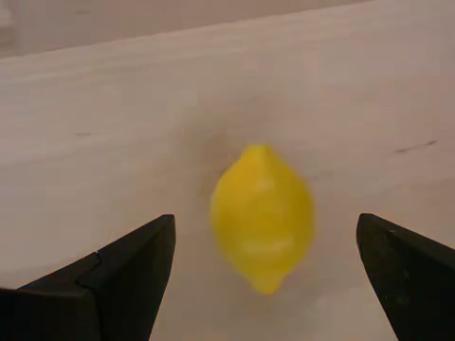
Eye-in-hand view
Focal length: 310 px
Query: How far does the lemon near x=263, y=217 sit to either side of the jaws?
Result: Right by 0.3 cm
